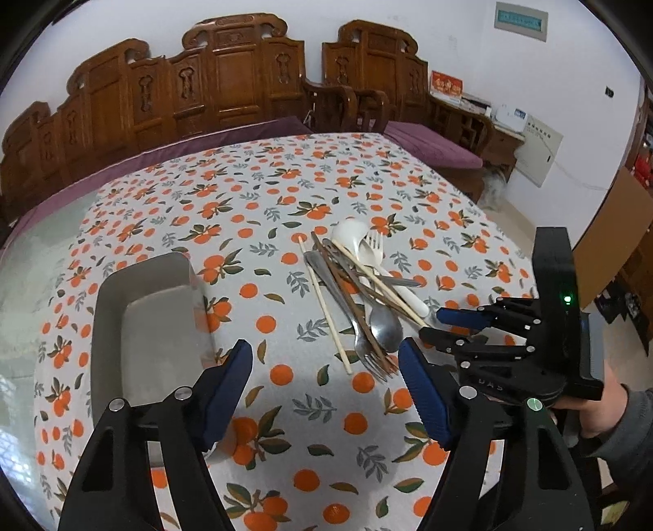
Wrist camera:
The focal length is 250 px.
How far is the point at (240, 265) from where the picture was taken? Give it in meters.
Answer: 0.299
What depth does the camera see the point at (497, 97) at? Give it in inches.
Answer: 44.0
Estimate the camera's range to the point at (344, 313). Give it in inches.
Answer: 10.5
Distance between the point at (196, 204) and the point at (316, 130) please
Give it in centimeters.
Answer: 78.2
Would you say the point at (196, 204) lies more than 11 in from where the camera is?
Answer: yes
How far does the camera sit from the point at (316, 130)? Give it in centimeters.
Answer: 95.0
